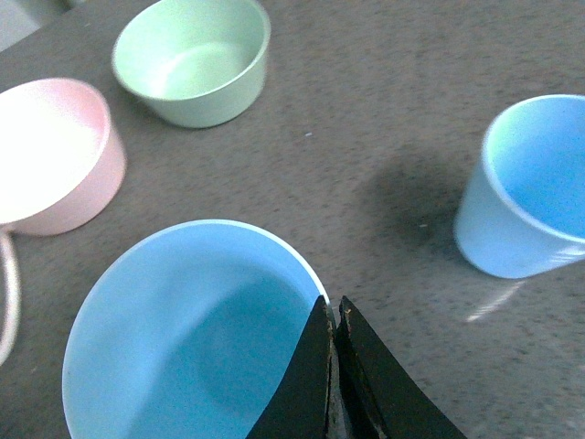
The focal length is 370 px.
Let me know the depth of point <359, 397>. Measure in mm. It's roughly 72mm from the lens.
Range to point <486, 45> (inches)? Close to 11.8in.
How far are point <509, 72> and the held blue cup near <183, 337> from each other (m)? They're about 0.303m apart.
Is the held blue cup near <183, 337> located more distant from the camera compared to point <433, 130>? No
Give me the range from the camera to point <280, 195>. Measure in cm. The depth is 25.9cm.
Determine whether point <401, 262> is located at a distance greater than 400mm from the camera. No
